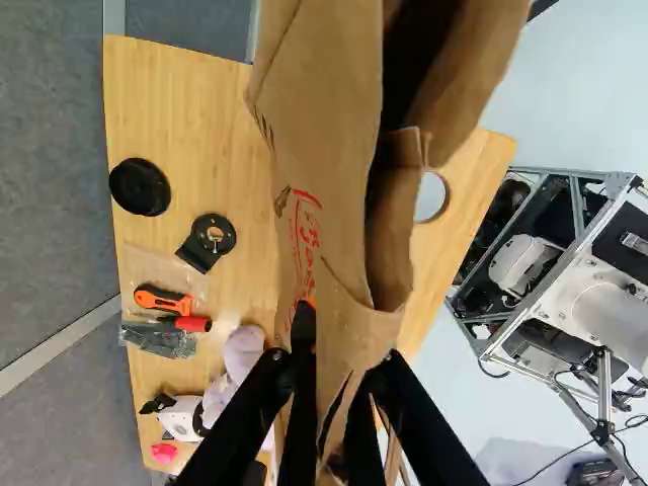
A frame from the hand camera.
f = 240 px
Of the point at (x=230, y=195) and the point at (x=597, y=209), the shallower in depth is the point at (x=230, y=195).
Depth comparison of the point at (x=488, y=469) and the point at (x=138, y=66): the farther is the point at (x=488, y=469).
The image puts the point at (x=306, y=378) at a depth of 11.3 centimetres.
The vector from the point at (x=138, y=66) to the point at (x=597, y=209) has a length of 96.9 centimetres.
